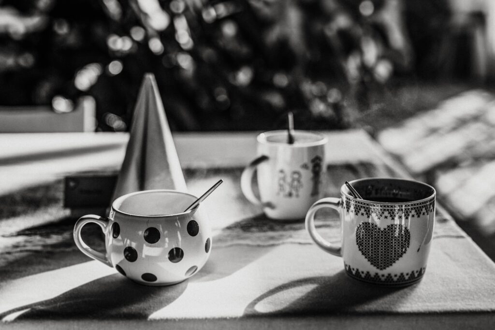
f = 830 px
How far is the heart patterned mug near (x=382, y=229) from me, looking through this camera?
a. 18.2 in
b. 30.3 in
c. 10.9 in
b.

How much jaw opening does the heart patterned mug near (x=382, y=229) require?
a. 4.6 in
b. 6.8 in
a.

